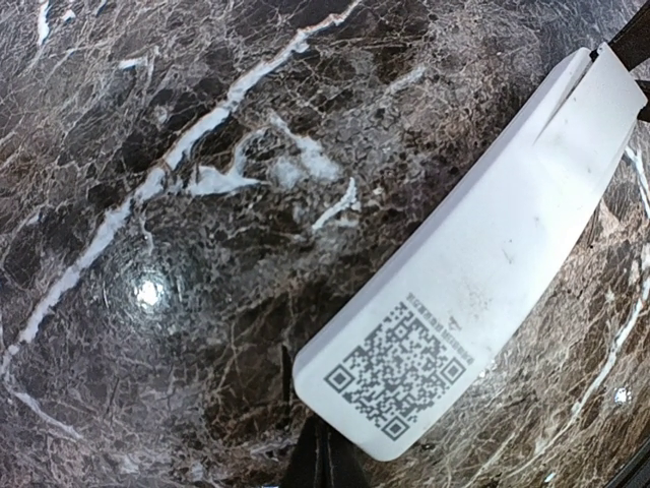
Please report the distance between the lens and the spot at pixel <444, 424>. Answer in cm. Roughly 9.7 cm
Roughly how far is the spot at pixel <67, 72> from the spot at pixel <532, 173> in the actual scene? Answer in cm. Roughly 15.6 cm
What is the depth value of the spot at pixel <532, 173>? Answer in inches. Roughly 3.1 in
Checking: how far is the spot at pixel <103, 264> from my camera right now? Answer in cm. Roughly 9.3 cm
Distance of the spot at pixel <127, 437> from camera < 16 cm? Yes
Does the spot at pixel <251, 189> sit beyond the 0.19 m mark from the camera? No
